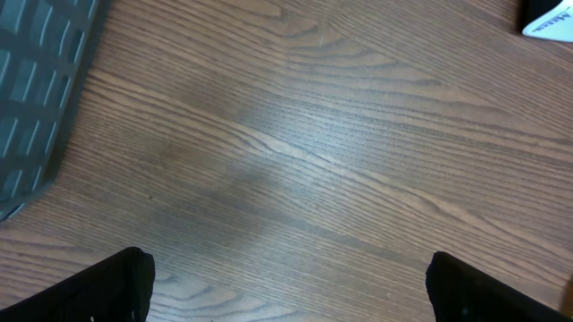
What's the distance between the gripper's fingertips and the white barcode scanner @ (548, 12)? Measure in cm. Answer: 36.7 cm
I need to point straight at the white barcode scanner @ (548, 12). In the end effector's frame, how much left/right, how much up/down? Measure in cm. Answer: right 25.7 cm / up 7.9 cm
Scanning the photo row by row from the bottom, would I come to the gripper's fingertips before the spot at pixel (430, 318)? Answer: no
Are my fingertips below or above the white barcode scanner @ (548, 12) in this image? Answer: below
